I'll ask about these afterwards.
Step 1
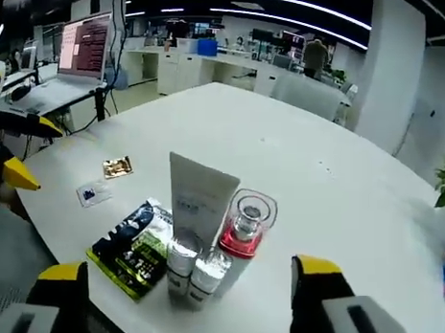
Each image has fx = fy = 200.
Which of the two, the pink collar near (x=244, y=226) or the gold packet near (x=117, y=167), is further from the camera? The gold packet.
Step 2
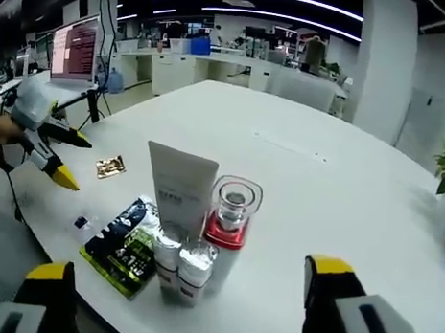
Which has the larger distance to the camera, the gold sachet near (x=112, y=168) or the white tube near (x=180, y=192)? The gold sachet.
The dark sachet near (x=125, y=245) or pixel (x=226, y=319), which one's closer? Pixel (x=226, y=319).
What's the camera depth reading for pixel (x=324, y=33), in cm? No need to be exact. 403cm.
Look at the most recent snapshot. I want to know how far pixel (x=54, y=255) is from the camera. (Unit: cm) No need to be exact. 21cm.
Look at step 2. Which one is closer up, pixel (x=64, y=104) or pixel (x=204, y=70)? Pixel (x=64, y=104).
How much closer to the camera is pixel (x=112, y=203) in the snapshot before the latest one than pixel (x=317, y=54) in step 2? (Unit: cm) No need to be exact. 269cm.
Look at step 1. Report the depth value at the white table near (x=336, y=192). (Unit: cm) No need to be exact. 47cm.
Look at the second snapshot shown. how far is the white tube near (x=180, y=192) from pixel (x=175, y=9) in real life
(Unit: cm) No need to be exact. 647cm.
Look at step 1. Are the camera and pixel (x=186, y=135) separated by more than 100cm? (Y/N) N.
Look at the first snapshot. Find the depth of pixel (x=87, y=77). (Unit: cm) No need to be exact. 49cm.
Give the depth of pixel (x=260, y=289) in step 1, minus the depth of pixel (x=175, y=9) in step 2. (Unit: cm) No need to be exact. -422cm.
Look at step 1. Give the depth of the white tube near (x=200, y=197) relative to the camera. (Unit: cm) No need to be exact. 16cm.
